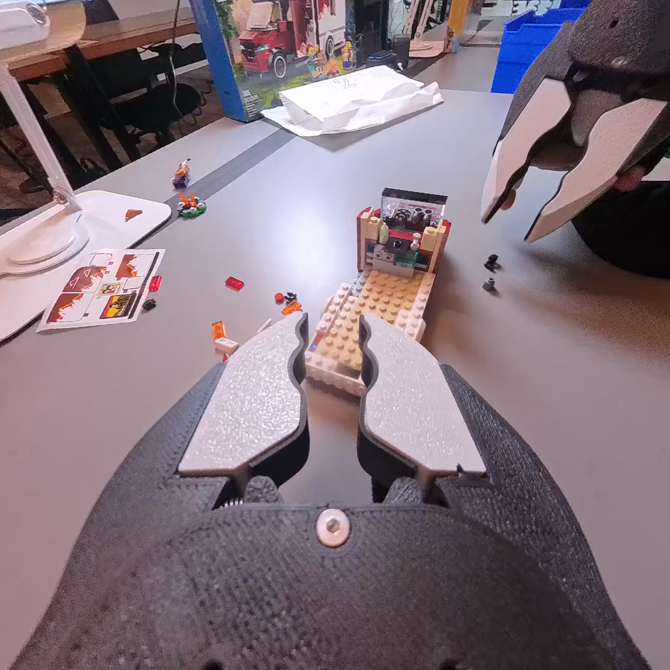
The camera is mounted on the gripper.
Seen from the camera, of the point at [619, 225] and the point at [173, 152] the further one is the point at [173, 152].
Of the point at [148, 71] and the point at [16, 350], the one with the larger depth is the point at [148, 71].
In this image, the depth of the point at [116, 240] is roughly 30.3 cm.
The point at [615, 488] sits 14.5 cm from the camera.
The point at [525, 92] has a depth from the camera of 19.8 cm.
The distance separating the point at [116, 240] and the point at [619, 225] is roughly 48.5 cm.
